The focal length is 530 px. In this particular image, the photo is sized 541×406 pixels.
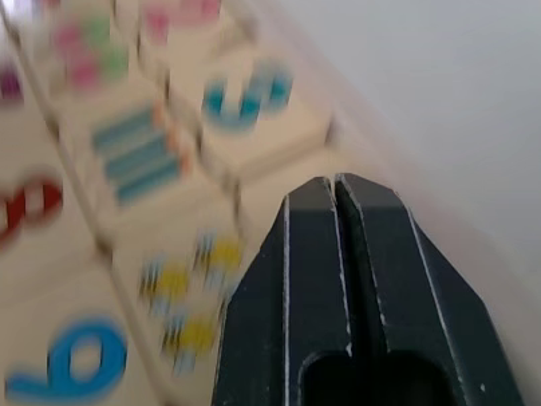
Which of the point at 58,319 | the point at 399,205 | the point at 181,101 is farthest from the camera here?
the point at 181,101

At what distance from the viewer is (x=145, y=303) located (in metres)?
0.111

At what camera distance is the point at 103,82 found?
143 millimetres

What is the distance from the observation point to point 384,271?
6.8 centimetres

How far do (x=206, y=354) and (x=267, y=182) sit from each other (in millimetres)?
41

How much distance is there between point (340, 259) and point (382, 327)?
1.2 cm

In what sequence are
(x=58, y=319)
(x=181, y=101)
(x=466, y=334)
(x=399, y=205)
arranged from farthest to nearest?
1. (x=181, y=101)
2. (x=58, y=319)
3. (x=399, y=205)
4. (x=466, y=334)

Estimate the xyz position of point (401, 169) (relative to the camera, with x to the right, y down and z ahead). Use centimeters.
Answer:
(3.2, -0.8, 12.8)

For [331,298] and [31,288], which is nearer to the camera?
[331,298]

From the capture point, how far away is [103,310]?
0.110 m

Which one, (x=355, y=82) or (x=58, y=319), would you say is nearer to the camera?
(x=58, y=319)

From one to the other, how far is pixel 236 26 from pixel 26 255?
0.087 metres

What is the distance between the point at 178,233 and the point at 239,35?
0.219 ft

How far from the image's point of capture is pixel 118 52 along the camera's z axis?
0.149 m

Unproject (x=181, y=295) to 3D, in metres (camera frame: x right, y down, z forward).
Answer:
(-0.018, 0.019, 0.111)

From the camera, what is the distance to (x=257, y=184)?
12.4 cm

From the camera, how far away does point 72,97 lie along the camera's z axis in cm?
14.1

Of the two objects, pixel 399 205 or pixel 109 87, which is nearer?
pixel 399 205

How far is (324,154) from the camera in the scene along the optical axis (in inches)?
5.05

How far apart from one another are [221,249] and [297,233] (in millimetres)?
41

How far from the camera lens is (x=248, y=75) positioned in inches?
5.63

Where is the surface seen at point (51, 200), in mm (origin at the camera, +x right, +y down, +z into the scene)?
(-51, -1, 124)
